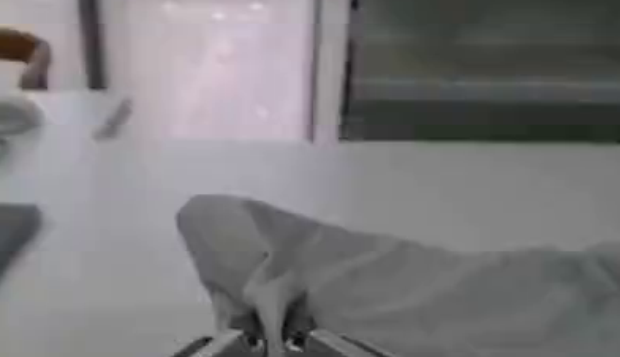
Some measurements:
**Looking at this photo, what's the depth of the point at (x=149, y=87)?
a: 0.96 m
b: 2.98 m
c: 1.69 m
d: 0.55 m**
c

**How far from the camera would you say the point at (x=87, y=8) is?
a: 1.01 m
b: 1.57 m**
b

**Tell me the distance from the viewpoint to the point at (x=100, y=35).
a: 1.61 m
b: 6.87 m
c: 0.78 m
d: 3.33 m**
a

**Does the point at (x=332, y=78) sit beyond the 3 m mark from the camera?
a: Yes
b: No**
b

